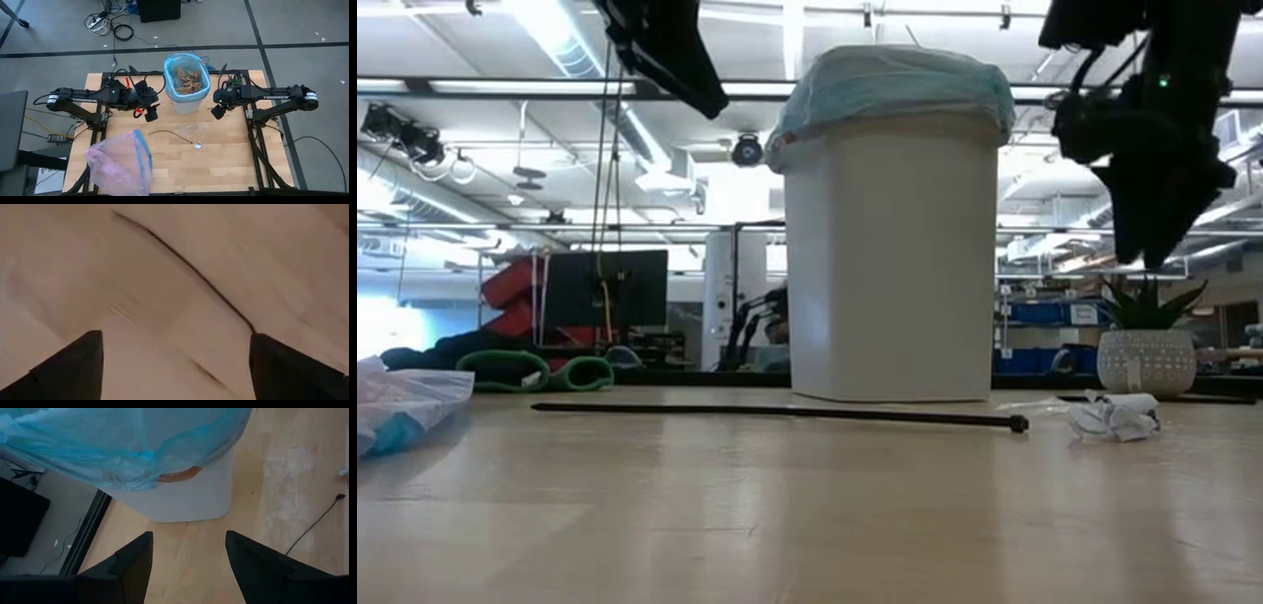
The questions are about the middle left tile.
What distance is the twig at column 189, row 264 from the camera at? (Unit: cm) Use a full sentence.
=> The twig at column 189, row 264 is at a depth of 23.3 cm.
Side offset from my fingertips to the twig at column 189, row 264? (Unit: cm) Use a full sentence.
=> In the left-right direction, the twig at column 189, row 264 is displaced from the claw by 2.1 cm to the right.
